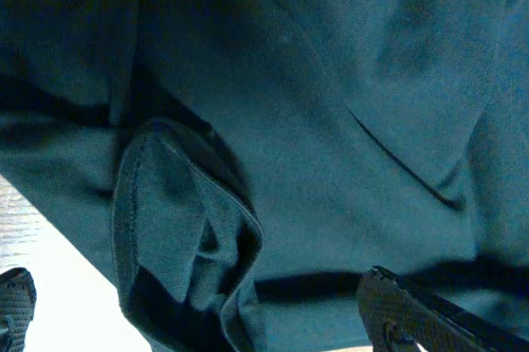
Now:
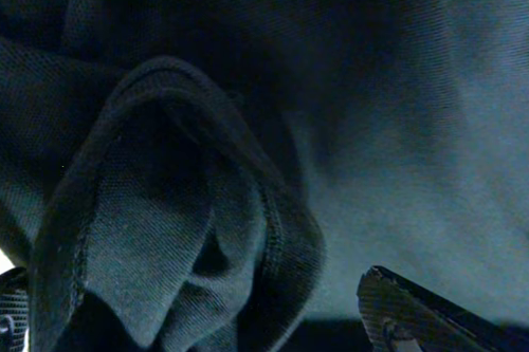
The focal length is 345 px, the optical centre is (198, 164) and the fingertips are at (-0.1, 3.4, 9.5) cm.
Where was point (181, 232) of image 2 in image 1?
[188, 218]
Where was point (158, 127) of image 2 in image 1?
[159, 155]
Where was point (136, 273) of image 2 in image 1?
[166, 249]
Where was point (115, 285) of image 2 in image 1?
[155, 259]
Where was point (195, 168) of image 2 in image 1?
[189, 179]
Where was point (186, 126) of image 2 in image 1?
[176, 154]
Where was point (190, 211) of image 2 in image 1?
[192, 205]
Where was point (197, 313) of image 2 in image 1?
[209, 275]
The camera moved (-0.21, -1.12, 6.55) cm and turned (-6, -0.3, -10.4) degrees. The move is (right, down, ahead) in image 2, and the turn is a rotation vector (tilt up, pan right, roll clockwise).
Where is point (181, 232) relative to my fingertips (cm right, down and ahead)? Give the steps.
Same point in image 1: (188, 218)
Lens distortion: small
Without the rotation = (188, 218) rotated by (6, 0.3, 10.4) degrees = (184, 179)
Parallax in y = 179 − 232 = -53 px
Pixels from centre = 179 − 164 = 15 px
Depth = (focal length × move down − pixels from centre × move ahead) ÷ parallax = (345 × (-1.12) − 15 × 6.55) ÷ (-53) = (-386.4 − 98.25) ÷ (-53) = -484.65 ÷ (-53) = 9.1 cm
Right of the camera = (x − centre x) × depth ÷ focal length = (181 − 198) × 9.1 ÷ 345 = -0.4 cm
Down from the camera = (y − centre y) × depth ÷ focal length = (232 − 164) × 9.1 ÷ 345 = 1.8 cm
From the fingertips = (right, down, depth) − fingertips = (-0.4, 1.8, 9.1) − (-0.1, 3.4, 9.5) = (-0.3, -1.6, -0.4) cm
Between the fingers? maybe
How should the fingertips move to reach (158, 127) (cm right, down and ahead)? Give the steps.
Same point in image 1: (159, 155)
Lens distortion: small, but the shift is too small to rely on once the turn is undone
Estimated depth ≈ 9.6 cm
Right of the camera = (x − centre x) × depth ÷ focal length = (158 − 198) × 9.6 ÷ 345 = -1.1 cm
Down from the camera = (y − centre y) × depth ÷ focal length = (127 − 164) × 9.6 ÷ 345 = -1.0 cm
From the fingertips = (right, down, depth) − fingertips = (-1.1, -1.0, 9.6) − (-0.1, 3.4, 9.5) = (-1.0, -4.4, 0.1) cm
Between the fingers? no
